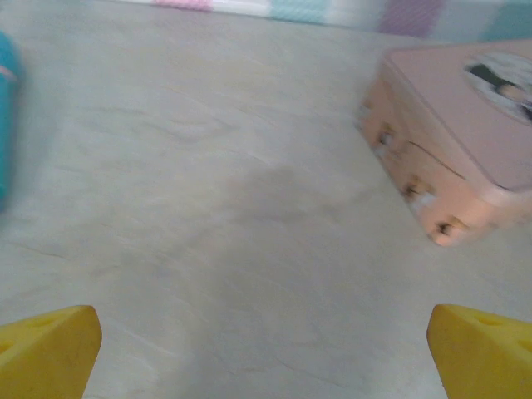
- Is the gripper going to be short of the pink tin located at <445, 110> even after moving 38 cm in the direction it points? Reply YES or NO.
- NO.
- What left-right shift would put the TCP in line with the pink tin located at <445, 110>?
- About 15.4 cm right, I think.
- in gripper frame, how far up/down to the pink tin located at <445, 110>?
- It's 2.2 cm up in the gripper's frame.
